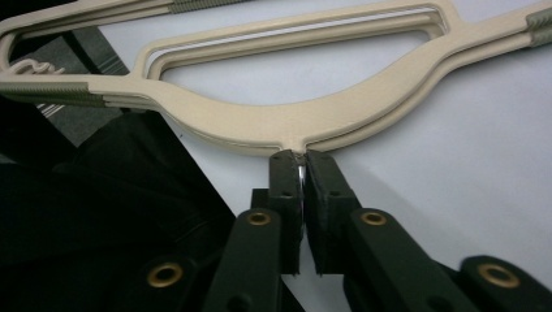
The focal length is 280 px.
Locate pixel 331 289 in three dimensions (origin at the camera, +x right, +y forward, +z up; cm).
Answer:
(1.7, 8.4, -4.0)

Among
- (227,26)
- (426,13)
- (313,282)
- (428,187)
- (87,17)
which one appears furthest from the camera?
(87,17)

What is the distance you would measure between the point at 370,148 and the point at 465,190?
0.128 feet

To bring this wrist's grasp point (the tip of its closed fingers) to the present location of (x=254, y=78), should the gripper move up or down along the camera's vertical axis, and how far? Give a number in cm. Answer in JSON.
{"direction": "up", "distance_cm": 4.6}

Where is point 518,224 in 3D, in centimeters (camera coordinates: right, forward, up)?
(8.2, 9.4, -2.3)

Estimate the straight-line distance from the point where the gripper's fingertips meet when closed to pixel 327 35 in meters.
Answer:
0.08

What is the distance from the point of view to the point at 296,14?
150mm

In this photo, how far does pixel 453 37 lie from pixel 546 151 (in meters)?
0.05

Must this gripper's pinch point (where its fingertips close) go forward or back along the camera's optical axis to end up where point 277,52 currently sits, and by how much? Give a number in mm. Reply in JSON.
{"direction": "forward", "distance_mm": 39}

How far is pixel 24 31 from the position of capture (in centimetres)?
19.9

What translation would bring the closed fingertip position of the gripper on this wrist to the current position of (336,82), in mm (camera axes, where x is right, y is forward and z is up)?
(20, 23, 42)

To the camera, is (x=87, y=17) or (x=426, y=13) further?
(x=87, y=17)

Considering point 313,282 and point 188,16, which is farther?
point 188,16

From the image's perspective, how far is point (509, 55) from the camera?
125 millimetres

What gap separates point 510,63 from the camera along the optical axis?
12.4cm

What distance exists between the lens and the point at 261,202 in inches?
3.25

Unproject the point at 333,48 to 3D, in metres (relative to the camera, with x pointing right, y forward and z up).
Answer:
(0.030, 0.146, 0.056)

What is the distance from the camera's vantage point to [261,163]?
0.359 feet

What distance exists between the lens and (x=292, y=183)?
0.262 feet

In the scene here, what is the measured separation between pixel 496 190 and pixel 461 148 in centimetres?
1.9

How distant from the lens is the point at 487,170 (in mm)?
104

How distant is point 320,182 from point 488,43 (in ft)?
0.30

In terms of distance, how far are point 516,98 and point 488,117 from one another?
15 millimetres

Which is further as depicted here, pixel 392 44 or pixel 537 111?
pixel 392 44

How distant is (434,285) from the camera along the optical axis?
0.05m

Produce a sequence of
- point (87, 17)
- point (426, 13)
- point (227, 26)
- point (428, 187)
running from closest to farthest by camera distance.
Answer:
1. point (428, 187)
2. point (426, 13)
3. point (227, 26)
4. point (87, 17)

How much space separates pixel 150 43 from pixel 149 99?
5.7cm
